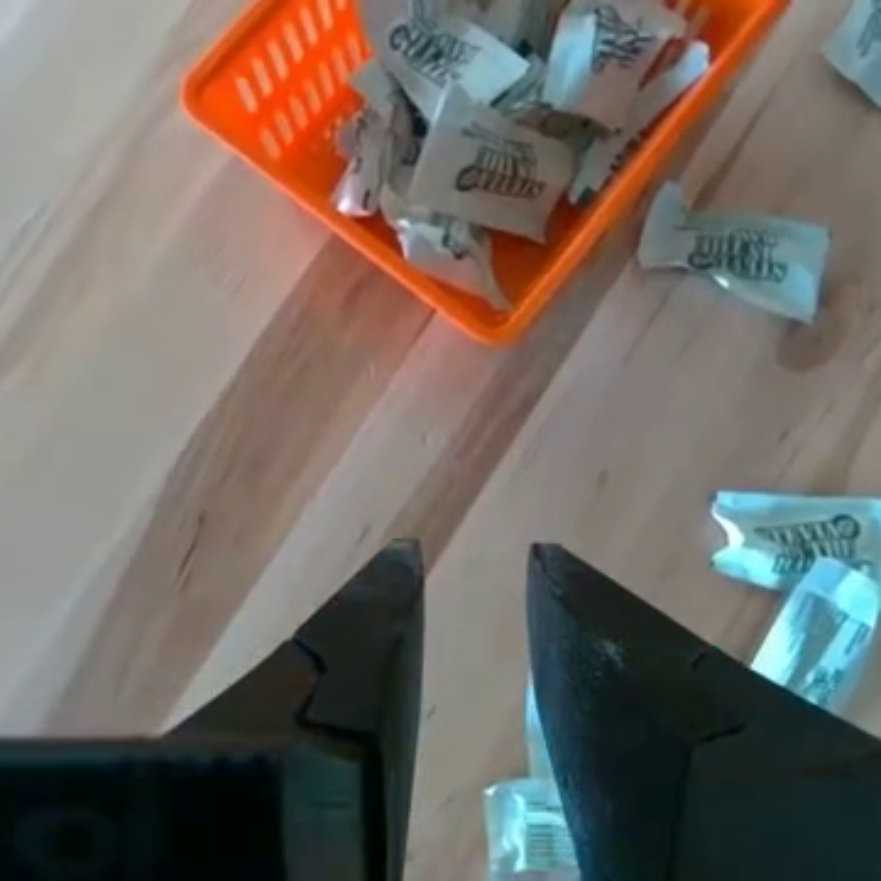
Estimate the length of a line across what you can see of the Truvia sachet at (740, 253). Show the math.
Actual size: about 6.0 cm
Edges: (646, 226), (820, 276)
Size in the image = sqrt((820 - 646)^2 + (276 - 226)^2) = 181 px
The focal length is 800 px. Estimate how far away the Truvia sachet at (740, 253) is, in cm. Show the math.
Depth = focal length * actual size / size in the image = 800 * 6.0 / 181 = 26.5 cm
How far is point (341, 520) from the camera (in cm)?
25.4
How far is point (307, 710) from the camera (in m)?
0.063
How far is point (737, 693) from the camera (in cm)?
6.6
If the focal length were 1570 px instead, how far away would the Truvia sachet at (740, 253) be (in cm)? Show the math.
Depth = focal length * actual size / size in the image = 1570 * 6.0 / 181 = 52.0 cm
